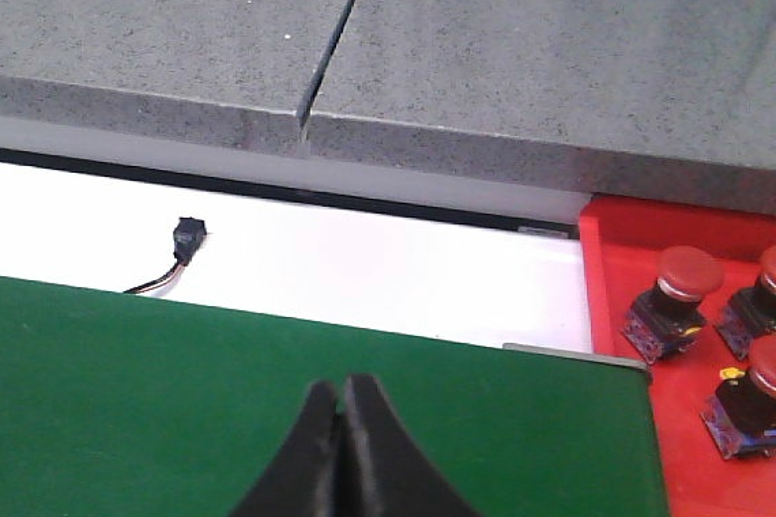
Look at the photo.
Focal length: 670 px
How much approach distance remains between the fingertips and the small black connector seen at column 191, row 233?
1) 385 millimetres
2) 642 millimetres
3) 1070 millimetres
1)
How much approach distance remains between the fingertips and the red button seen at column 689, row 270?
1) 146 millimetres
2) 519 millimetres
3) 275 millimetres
3)
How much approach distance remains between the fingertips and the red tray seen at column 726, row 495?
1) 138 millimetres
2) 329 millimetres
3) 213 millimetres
3)
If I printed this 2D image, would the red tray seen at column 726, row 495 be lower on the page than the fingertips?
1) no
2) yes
2)
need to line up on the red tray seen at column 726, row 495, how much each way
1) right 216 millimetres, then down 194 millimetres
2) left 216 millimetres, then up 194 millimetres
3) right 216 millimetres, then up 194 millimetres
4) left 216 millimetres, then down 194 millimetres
1)
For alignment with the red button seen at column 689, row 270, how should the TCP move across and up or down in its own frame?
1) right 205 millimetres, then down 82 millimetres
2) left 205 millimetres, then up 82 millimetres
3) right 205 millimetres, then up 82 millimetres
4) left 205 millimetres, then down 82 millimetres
1)
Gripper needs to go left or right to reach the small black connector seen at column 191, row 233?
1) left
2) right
1)
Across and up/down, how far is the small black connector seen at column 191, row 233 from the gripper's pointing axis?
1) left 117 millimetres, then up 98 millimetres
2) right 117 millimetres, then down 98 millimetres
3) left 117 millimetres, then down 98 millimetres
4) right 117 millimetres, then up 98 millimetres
3)
